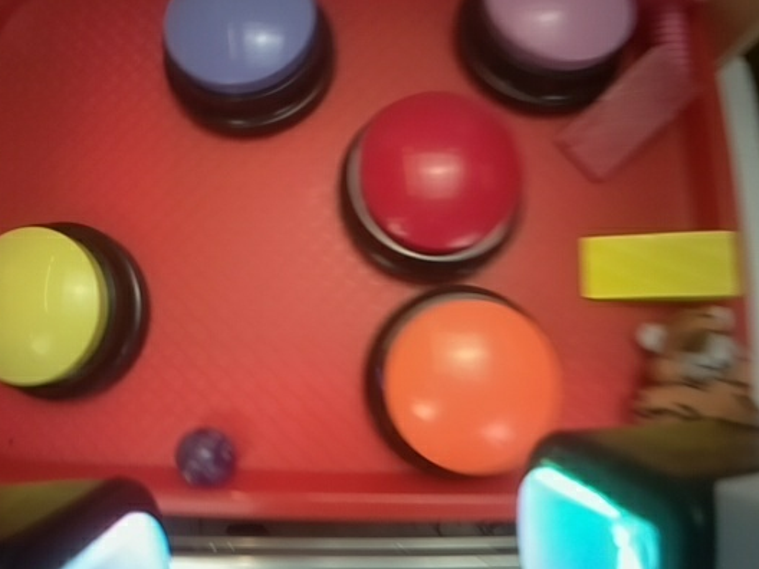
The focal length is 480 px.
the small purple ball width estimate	2.7cm.
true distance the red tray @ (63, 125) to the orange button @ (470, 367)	24.4cm.
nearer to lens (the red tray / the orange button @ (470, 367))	The orange button.
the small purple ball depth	20.9cm.
